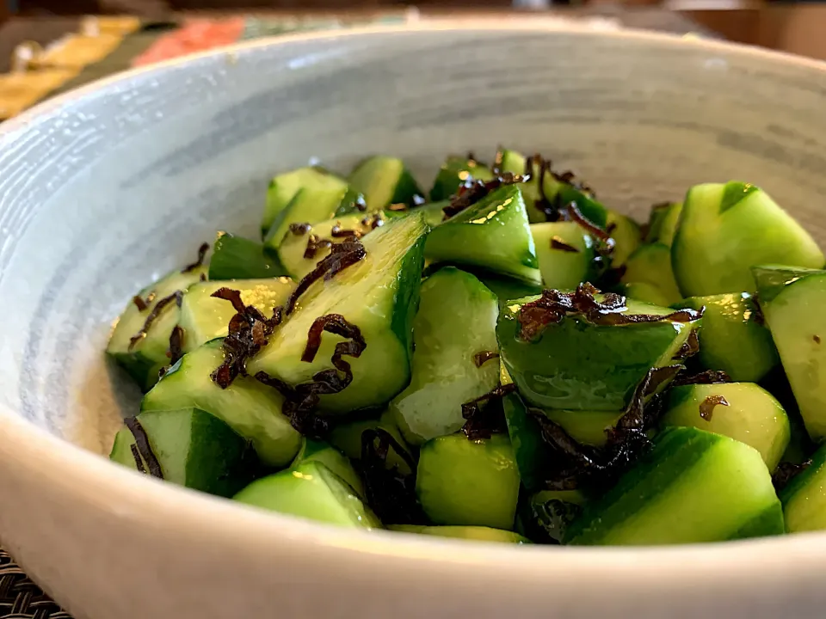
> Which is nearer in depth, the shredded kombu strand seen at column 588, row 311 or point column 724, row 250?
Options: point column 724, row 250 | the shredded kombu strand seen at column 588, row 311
the shredded kombu strand seen at column 588, row 311
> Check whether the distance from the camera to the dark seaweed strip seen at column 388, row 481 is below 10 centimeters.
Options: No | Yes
No
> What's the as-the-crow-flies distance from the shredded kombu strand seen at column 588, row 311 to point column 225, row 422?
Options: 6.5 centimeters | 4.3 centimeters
6.5 centimeters
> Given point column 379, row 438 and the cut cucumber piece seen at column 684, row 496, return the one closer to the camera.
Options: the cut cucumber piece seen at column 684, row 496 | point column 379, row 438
the cut cucumber piece seen at column 684, row 496
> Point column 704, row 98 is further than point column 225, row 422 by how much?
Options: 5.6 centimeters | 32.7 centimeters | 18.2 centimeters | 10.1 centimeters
10.1 centimeters
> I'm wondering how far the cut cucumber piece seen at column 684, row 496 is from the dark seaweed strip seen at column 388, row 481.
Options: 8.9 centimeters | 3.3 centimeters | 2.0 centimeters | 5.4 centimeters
5.4 centimeters
